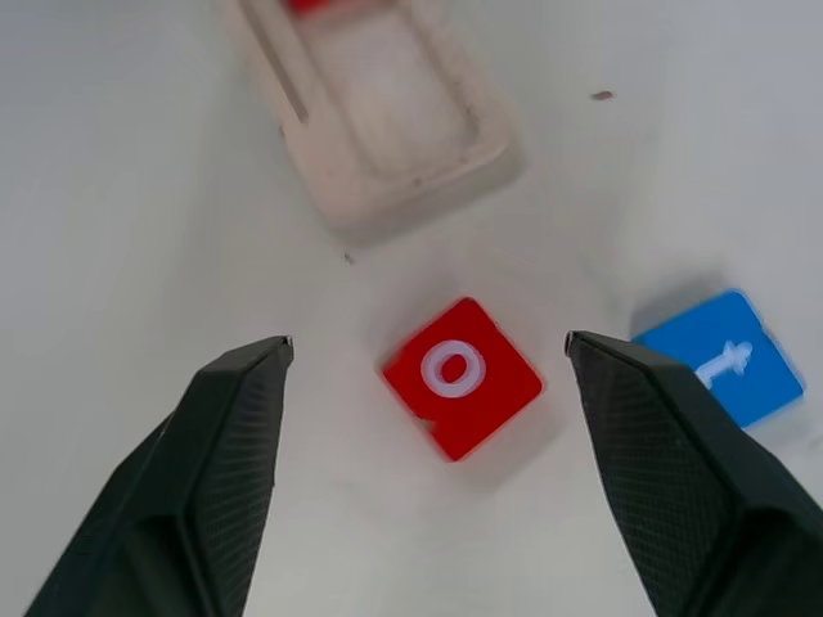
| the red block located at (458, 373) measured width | 3.4 centimetres |
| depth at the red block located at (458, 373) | 14.5 centimetres |
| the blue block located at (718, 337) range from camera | 14.5 centimetres |
